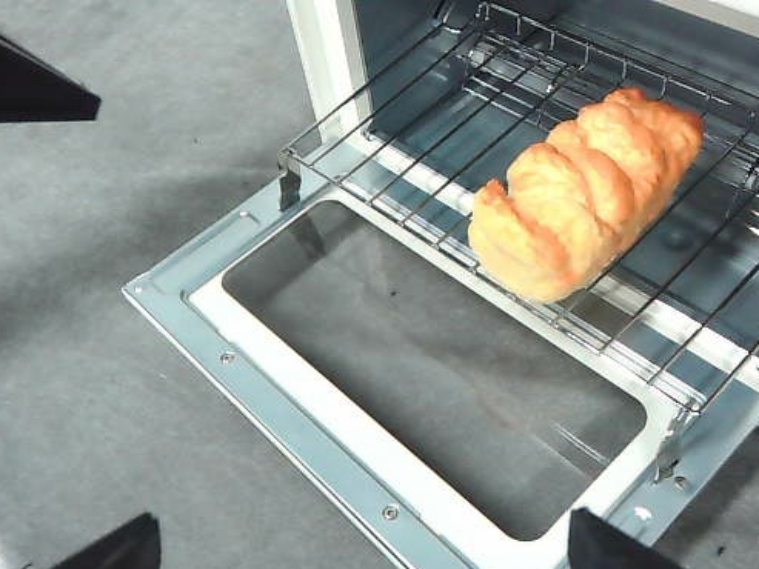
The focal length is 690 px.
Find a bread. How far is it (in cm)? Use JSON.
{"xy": [588, 188], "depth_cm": 27.6}
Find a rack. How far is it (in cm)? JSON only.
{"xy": [705, 296], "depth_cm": 35.8}
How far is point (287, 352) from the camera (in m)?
0.355
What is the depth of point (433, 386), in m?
0.375
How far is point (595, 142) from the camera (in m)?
0.286
